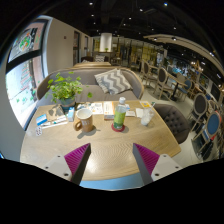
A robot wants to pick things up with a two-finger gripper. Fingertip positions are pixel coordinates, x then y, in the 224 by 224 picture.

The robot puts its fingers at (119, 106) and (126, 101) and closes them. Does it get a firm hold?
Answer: Yes

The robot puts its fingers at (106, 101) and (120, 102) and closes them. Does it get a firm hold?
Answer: No

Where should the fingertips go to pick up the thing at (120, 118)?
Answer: [[114, 103], [128, 104]]

